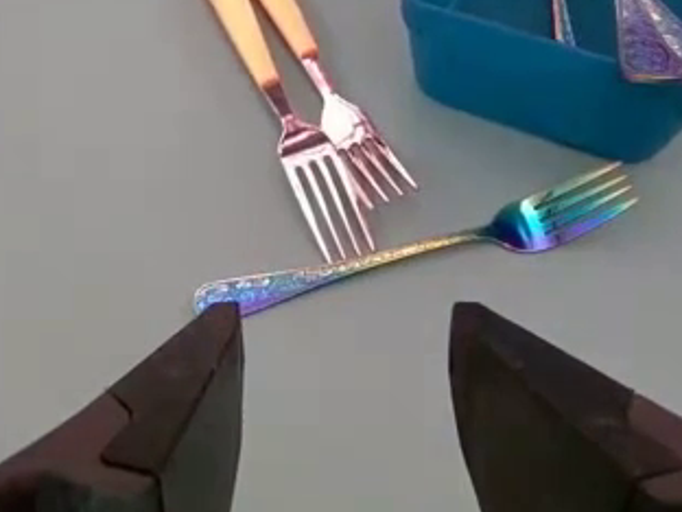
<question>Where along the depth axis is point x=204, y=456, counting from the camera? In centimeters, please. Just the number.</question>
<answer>7.4</answer>
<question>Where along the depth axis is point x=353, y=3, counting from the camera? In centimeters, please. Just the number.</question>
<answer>35.1</answer>
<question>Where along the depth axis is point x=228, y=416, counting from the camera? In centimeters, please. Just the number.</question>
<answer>8.6</answer>
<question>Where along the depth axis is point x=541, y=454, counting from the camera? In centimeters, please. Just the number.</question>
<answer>8.2</answer>
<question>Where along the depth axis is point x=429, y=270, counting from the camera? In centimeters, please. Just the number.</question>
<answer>29.2</answer>
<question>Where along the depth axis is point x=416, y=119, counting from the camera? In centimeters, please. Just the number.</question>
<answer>32.1</answer>
